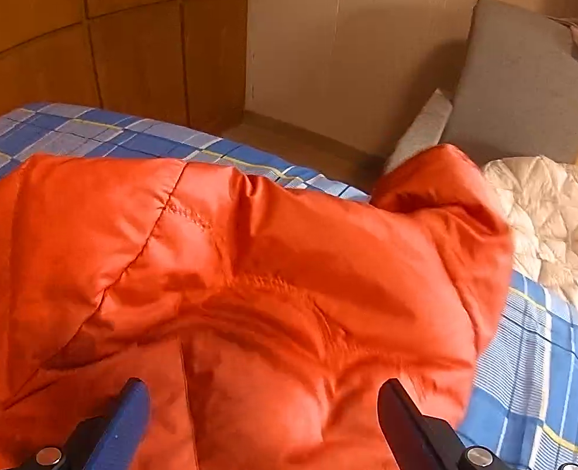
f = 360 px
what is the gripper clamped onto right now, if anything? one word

nothing

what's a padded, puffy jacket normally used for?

keeping warm in cold weather

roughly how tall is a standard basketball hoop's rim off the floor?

10 feet, about 3 metres

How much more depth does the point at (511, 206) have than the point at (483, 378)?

0.366 meters.

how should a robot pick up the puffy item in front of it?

pinch a fold of the fabric gently and lift slowly so it doesn't snag or tear.

